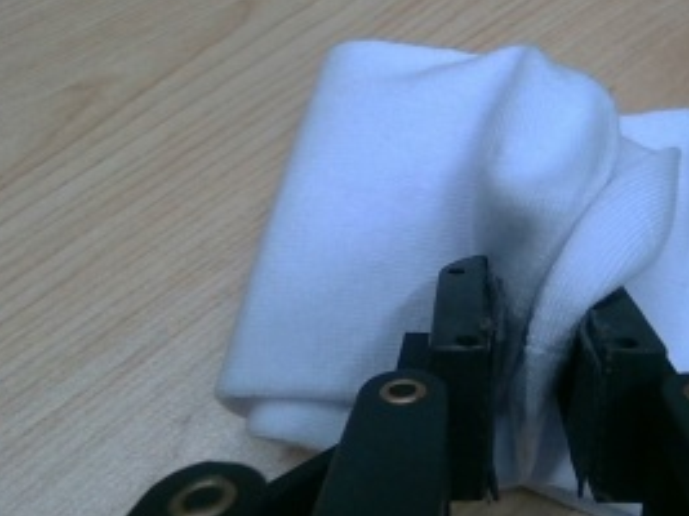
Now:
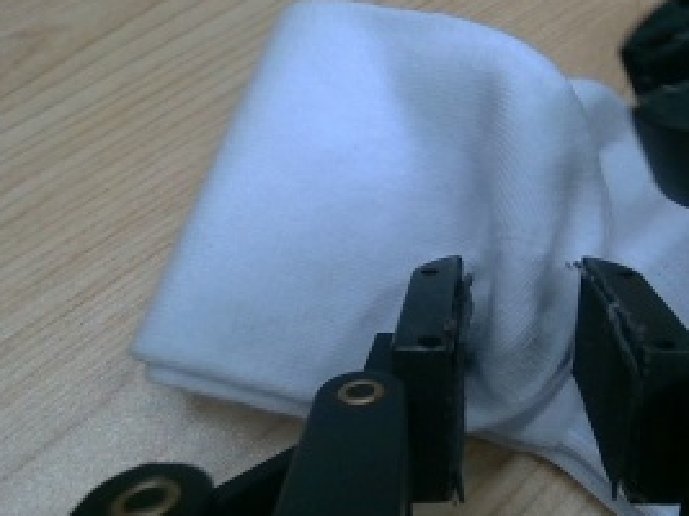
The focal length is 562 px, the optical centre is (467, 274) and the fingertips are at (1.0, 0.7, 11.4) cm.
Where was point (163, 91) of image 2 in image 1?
[213, 139]
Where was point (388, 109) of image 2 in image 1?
[428, 140]
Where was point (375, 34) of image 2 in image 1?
[416, 72]
